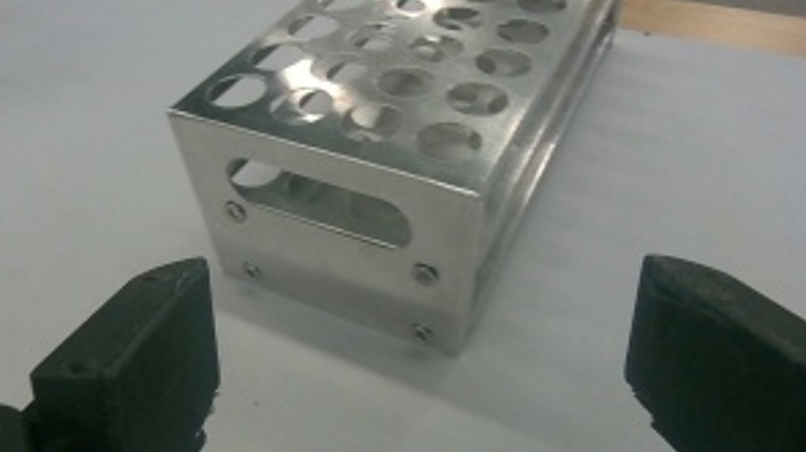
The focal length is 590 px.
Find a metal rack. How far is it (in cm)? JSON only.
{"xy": [404, 121], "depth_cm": 16.9}
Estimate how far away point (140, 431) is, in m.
0.073
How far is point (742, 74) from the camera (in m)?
0.319
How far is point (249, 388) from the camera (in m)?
0.202
